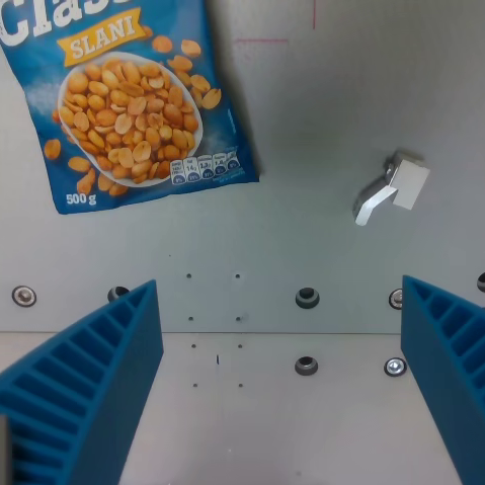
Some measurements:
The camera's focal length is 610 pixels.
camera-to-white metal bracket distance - 15.6in.
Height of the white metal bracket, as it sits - 0.8in.
